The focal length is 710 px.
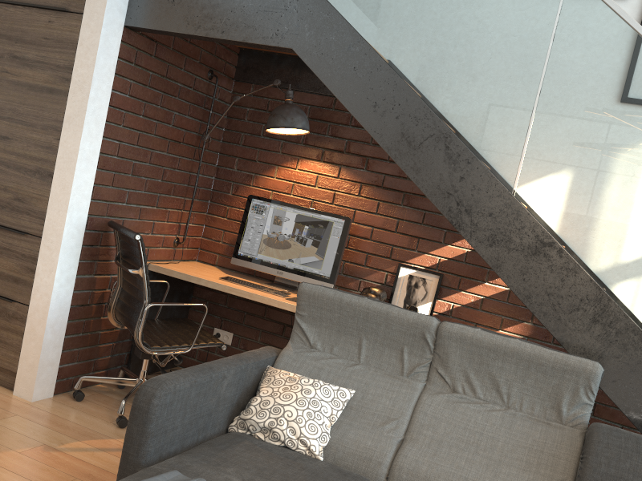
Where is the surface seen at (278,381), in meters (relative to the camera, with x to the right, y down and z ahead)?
(-0.17, 0.58, 2.88)

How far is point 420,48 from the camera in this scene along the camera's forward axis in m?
3.16

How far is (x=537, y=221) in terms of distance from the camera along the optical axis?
2.92 m

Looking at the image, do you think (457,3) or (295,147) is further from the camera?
(295,147)

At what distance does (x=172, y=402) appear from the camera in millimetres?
2362

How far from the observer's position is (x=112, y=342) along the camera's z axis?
4208mm

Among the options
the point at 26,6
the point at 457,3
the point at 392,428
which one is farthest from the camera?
the point at 26,6

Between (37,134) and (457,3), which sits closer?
(457,3)

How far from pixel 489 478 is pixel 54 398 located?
7.79ft

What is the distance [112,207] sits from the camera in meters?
3.92

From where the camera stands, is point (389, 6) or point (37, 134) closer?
point (389, 6)

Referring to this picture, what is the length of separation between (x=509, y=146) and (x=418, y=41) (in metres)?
0.62

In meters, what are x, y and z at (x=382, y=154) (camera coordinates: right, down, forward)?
(0.38, -0.53, 4.42)

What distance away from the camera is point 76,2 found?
360 centimetres

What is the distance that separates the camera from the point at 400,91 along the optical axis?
10.3 feet

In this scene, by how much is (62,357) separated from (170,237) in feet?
3.48

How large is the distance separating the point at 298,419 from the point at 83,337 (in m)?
1.75

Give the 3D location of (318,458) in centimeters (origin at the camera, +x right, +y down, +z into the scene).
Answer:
(-1, 82, 264)

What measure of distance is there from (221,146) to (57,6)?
57.8 inches

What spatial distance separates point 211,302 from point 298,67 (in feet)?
5.46

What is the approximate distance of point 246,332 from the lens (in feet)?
15.5

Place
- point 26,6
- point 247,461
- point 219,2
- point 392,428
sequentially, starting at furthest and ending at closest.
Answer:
1. point 26,6
2. point 219,2
3. point 392,428
4. point 247,461

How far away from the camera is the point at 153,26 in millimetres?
3614
